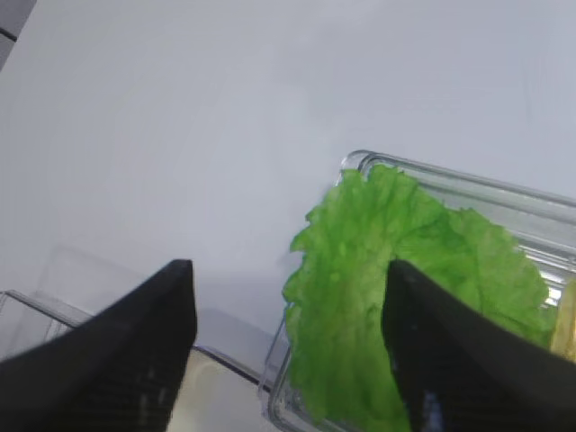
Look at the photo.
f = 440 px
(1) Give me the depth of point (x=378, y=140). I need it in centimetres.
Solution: Approximately 29.2 centimetres.
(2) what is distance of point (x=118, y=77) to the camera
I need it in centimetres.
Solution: Approximately 42.4 centimetres.
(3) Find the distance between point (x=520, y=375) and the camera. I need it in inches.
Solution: Approximately 2.5 inches.
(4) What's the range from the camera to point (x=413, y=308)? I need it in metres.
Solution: Approximately 0.097 metres.
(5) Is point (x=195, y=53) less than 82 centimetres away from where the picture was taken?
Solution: Yes.
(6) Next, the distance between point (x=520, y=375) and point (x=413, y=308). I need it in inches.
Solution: Approximately 1.3 inches.
